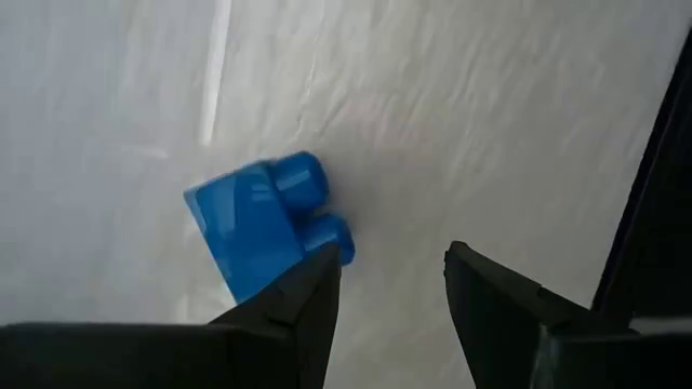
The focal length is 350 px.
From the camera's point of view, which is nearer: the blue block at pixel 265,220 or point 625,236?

blue block at pixel 265,220

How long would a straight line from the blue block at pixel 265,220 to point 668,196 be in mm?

213

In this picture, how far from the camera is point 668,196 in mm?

188

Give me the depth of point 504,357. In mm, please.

67

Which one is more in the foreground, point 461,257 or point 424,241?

point 461,257

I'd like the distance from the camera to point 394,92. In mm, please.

178

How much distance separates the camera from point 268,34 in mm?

171

